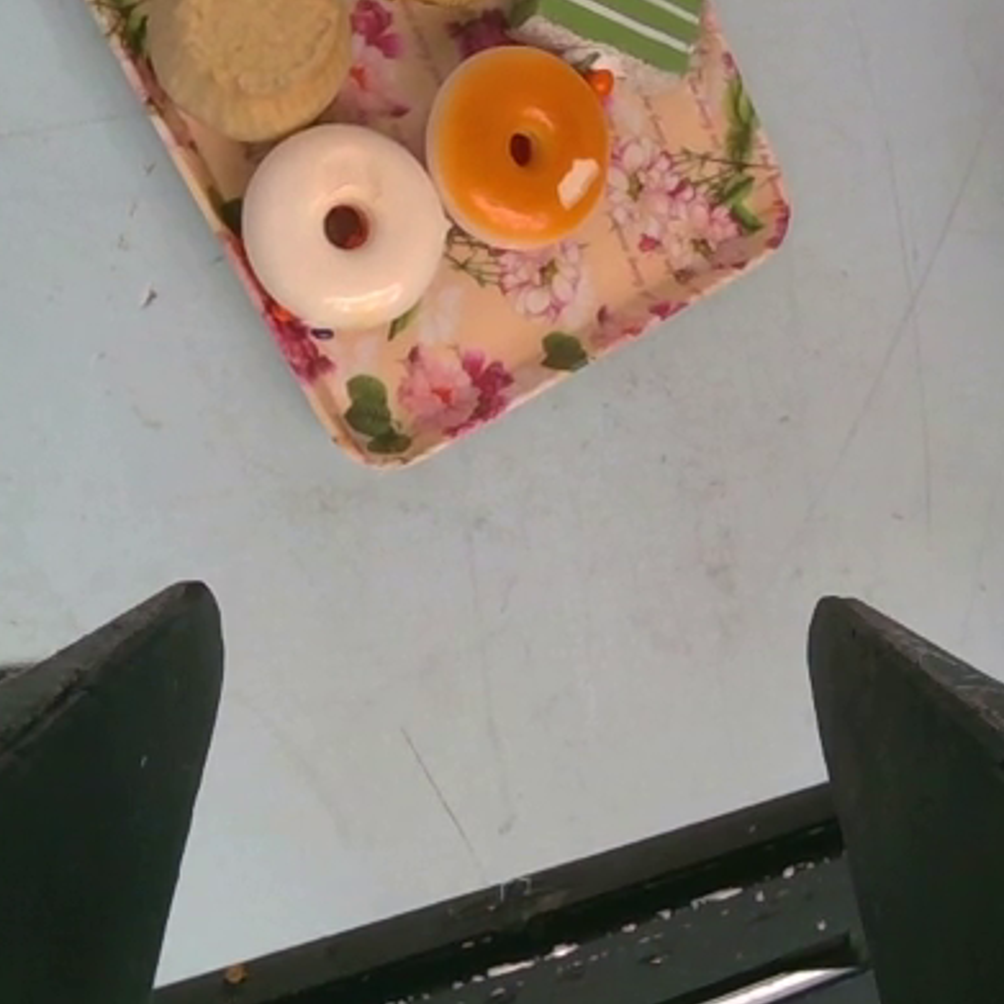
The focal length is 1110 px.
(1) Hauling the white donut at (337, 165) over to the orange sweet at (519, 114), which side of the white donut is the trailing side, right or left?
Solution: Left.
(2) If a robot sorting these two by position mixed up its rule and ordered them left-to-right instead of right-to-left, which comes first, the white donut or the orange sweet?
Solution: The white donut.
